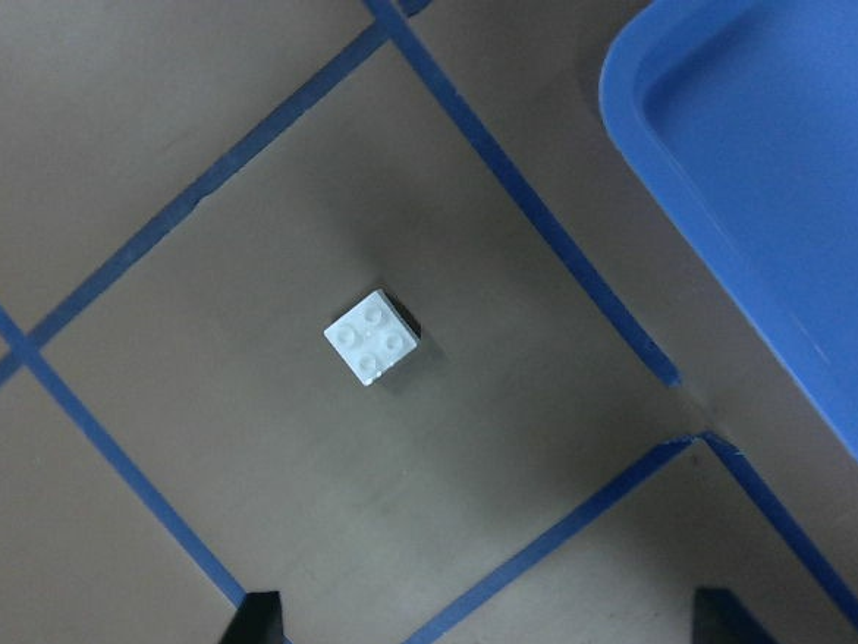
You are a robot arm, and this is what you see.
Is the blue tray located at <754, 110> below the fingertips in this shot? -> no
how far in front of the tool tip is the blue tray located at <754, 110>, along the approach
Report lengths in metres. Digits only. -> 0.135
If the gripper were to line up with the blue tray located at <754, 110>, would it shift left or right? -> right
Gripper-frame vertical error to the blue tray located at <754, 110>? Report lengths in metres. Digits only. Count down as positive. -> -0.145
